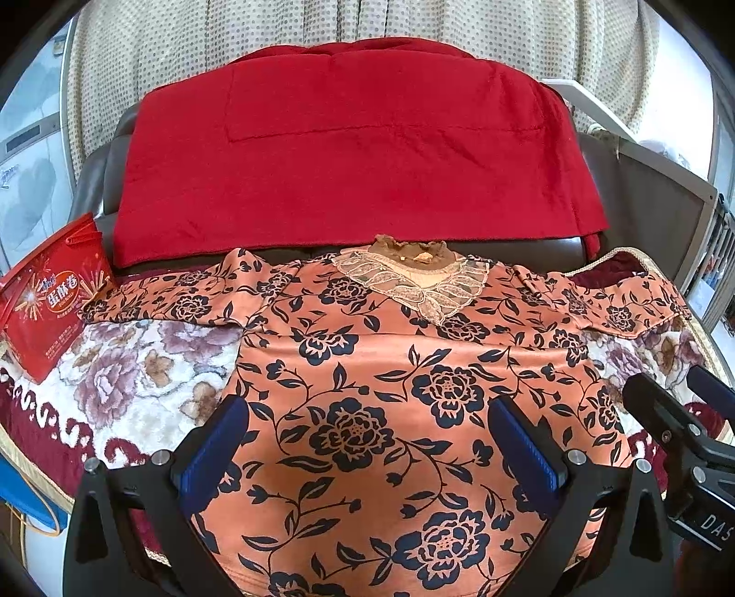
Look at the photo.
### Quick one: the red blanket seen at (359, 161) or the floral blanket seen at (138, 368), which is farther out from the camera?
the red blanket

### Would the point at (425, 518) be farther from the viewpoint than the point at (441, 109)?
no

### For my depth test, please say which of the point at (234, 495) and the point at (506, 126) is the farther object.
the point at (506, 126)

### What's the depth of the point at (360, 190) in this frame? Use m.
0.507 m

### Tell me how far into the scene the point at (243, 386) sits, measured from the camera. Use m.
0.289 m

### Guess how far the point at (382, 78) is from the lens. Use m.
0.468 m

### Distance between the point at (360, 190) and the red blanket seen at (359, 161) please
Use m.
0.063 m

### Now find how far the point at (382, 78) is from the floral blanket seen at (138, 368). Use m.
0.713 m

